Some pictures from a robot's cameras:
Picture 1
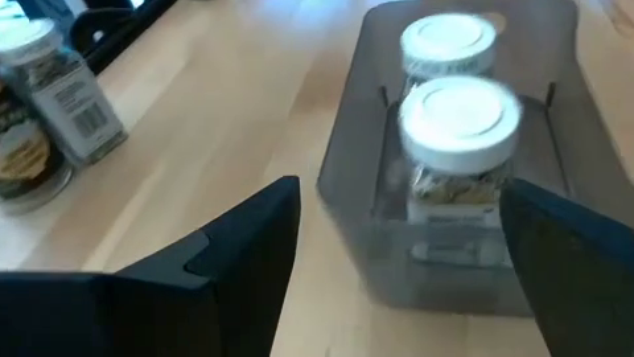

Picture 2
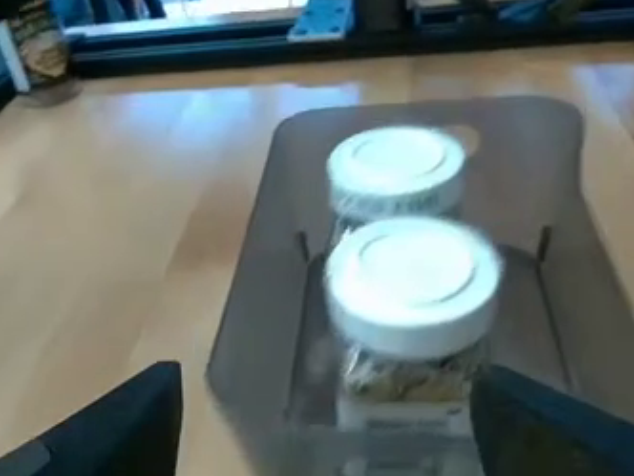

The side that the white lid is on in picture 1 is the right.
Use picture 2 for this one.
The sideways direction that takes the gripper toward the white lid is right.
